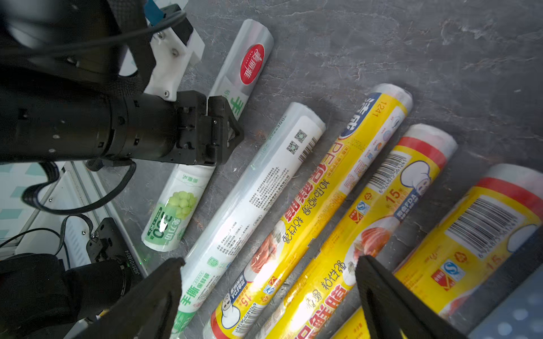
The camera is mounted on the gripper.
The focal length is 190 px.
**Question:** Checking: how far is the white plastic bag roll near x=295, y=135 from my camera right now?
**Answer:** 19.7 cm.

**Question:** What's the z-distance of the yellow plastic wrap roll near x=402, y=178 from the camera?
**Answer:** 16.4 cm.

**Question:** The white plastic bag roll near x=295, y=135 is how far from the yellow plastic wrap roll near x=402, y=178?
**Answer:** 10.2 cm.

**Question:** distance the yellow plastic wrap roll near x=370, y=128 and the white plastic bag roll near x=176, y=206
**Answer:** 24.5 cm.

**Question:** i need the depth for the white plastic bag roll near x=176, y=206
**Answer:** 25.1 cm.

